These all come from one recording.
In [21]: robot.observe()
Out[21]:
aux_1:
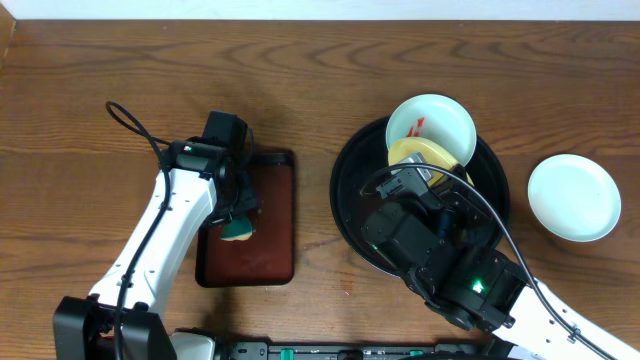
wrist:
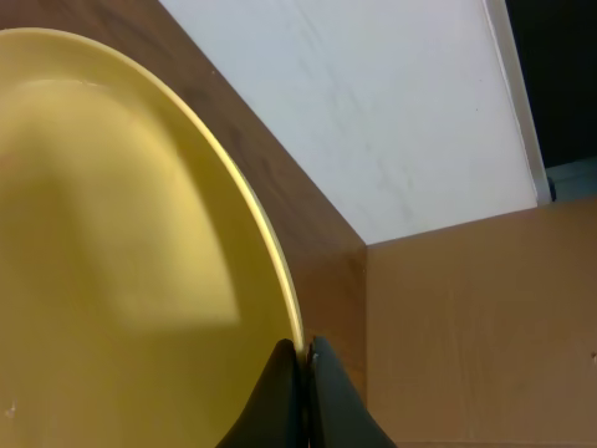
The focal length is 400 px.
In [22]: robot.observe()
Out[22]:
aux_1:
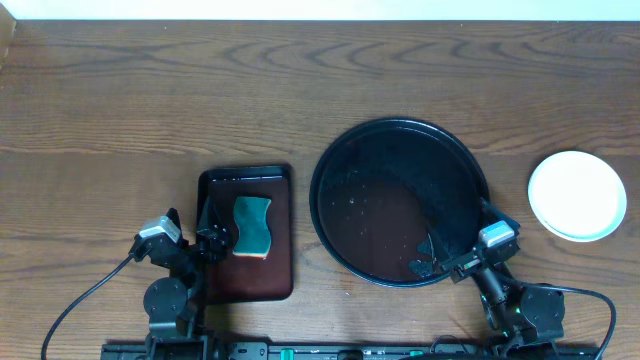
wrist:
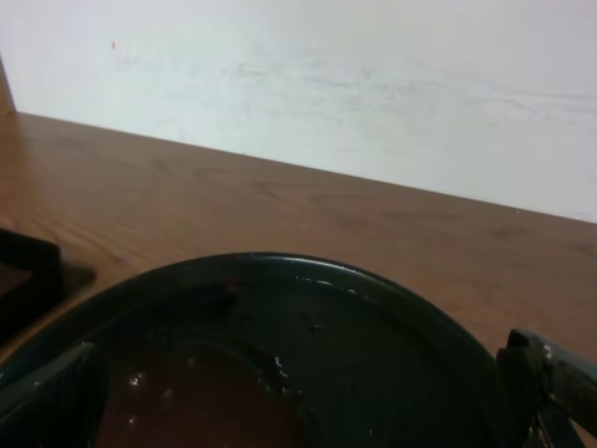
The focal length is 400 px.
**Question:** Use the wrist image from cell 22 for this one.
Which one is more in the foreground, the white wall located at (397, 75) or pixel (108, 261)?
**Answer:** Pixel (108, 261)

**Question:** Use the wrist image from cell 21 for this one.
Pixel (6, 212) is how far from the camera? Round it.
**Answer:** Approx. 14 cm

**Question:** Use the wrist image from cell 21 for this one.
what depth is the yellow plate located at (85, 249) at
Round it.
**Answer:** Approx. 13 cm

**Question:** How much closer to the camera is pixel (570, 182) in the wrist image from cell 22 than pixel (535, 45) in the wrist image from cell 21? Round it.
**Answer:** 14 cm

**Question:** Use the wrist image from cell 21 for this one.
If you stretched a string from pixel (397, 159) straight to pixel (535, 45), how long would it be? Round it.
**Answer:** Approx. 29 cm

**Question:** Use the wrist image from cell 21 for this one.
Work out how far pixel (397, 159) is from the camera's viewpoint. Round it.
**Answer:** Approx. 75 cm

